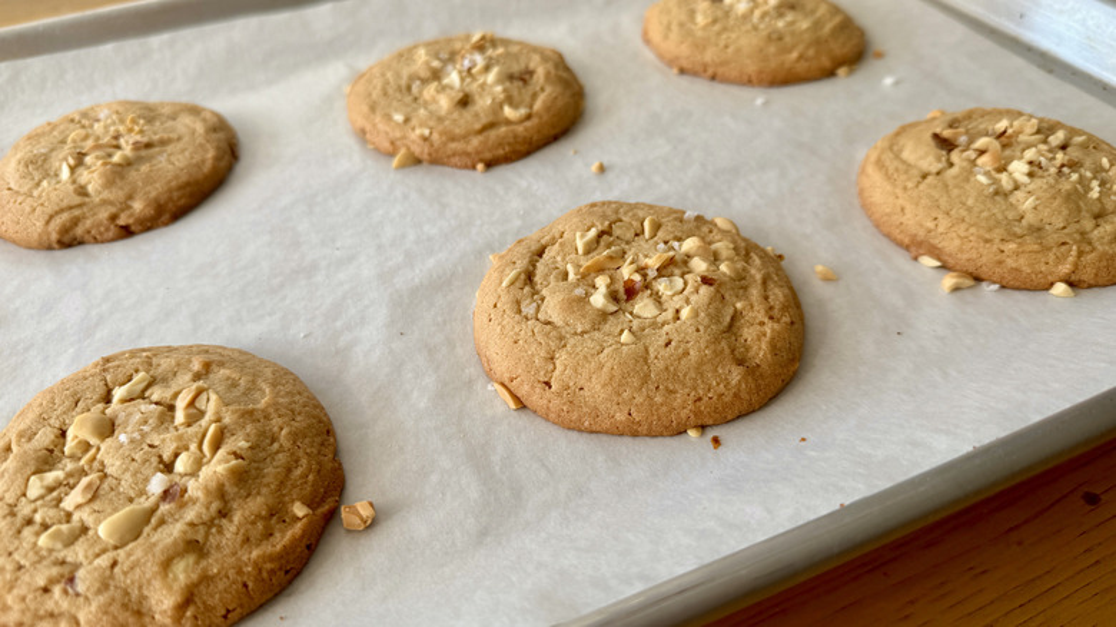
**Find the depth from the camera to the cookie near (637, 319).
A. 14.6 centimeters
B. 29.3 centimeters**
B

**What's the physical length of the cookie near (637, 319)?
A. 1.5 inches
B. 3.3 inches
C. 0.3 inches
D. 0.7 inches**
B

